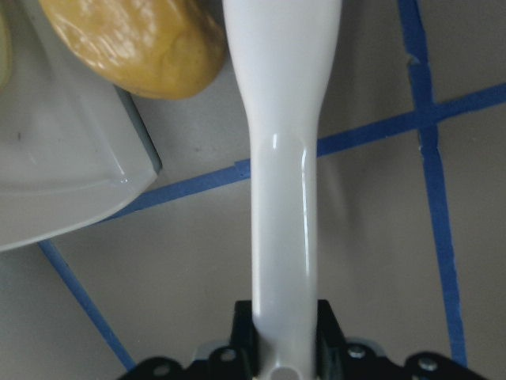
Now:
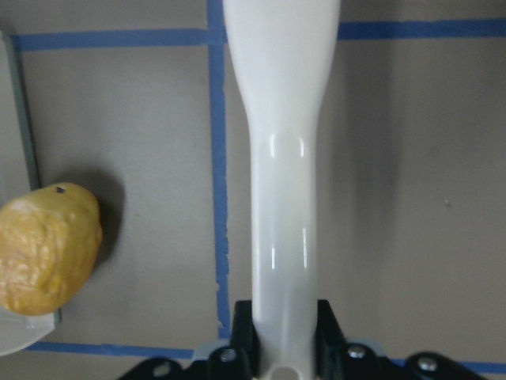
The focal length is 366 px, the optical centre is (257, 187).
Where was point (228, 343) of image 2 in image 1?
on the gripper
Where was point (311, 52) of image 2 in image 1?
moved
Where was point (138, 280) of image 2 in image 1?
hidden
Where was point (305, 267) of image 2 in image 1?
moved
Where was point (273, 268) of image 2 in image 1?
moved
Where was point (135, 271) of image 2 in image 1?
hidden
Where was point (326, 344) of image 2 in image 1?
on the gripper
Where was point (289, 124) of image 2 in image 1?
moved
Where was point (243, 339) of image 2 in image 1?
on the gripper
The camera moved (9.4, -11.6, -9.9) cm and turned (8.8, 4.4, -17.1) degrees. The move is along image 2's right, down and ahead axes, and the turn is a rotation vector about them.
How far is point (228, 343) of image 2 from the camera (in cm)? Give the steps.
Match in image 1: it moves with the camera, so can't triangulate
Depth ≈ 12.4 cm
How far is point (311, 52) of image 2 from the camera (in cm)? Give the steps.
Match in image 1: it moved, so can't triangulate
Depth ≈ 12.0 cm
